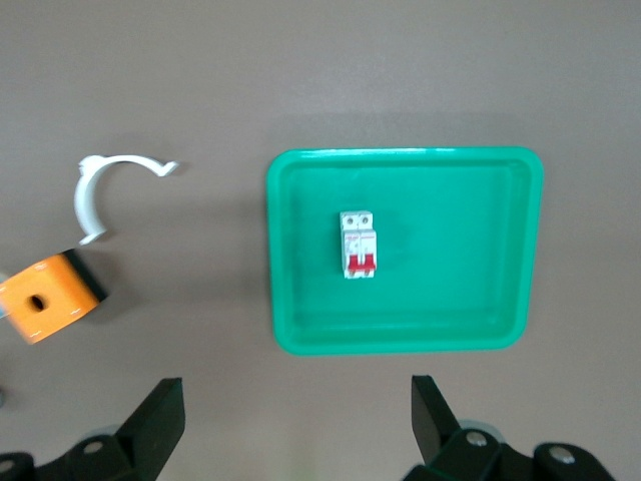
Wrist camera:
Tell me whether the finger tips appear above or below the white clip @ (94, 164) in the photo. In the photo, the finger tips are below the white clip @ (94, 164).
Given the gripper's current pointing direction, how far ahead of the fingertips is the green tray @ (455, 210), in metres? Approximately 0.337 metres.
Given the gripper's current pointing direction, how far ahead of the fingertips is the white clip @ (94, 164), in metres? Approximately 0.312 metres.
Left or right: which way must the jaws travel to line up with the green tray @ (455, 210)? Easy: right.
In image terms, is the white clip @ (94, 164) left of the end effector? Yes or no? Yes
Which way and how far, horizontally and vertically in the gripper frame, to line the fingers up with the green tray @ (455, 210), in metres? Move the gripper 0.182 metres to the right and 0.061 metres up.
